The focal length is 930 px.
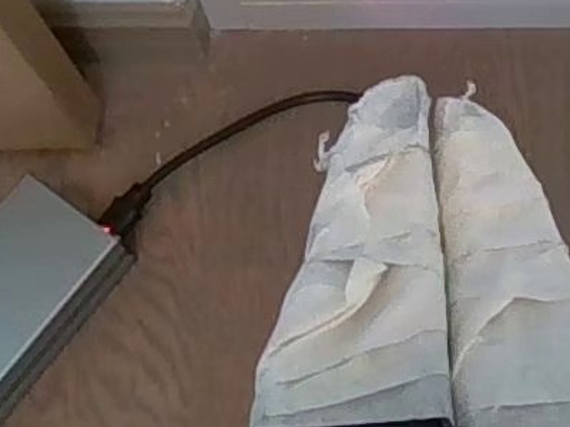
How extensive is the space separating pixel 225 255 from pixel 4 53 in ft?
0.765

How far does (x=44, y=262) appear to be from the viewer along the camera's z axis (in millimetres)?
709

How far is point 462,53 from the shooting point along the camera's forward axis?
79.2 centimetres

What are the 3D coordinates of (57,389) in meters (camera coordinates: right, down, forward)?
(-0.171, 0.132, 0.725)

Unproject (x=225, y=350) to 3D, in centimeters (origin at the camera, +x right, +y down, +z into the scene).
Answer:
(-4.3, 10.3, 72.2)

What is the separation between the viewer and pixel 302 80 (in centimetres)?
80.2

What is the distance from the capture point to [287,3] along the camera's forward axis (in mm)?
796

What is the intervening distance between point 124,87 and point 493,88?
1.049 ft

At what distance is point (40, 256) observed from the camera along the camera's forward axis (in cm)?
71.2

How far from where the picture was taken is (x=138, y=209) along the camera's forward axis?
77.4cm

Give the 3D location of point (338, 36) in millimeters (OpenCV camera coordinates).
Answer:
(49, -159, 815)

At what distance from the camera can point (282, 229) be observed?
2.465 ft

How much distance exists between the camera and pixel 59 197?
2.372ft

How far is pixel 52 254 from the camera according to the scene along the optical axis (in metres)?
0.711
